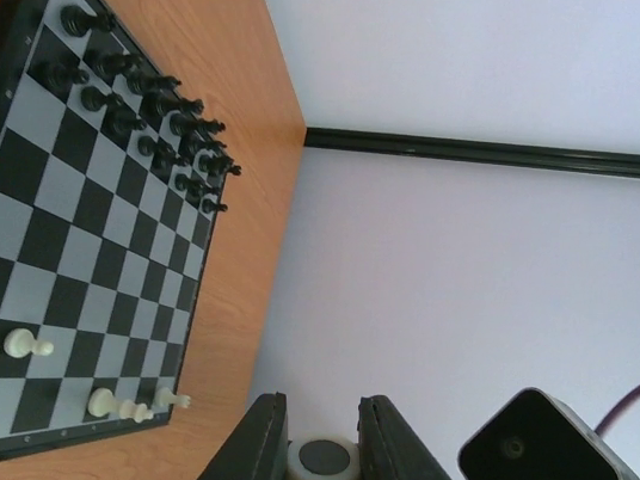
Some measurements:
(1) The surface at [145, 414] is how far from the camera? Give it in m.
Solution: roughly 0.330 meters
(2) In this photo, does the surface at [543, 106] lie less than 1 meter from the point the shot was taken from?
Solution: yes
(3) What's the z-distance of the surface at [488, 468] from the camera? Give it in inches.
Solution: roughly 6.4 inches
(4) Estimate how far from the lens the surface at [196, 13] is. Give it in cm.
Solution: roughly 44.0 centimeters
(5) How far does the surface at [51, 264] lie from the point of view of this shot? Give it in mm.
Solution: roughly 279 millimeters
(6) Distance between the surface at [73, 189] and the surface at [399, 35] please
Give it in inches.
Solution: roughly 20.3 inches
